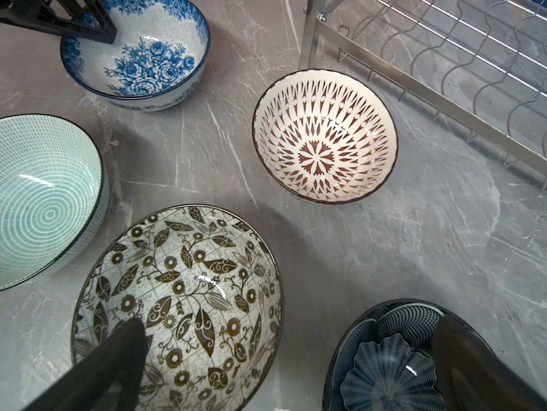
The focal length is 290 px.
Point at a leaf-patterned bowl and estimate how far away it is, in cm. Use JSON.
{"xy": [189, 272], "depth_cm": 22.0}
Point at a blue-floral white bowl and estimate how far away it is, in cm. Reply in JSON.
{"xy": [146, 70], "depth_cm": 29.6}
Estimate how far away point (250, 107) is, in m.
0.303
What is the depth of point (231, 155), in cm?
27.7
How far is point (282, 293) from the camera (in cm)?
17.8
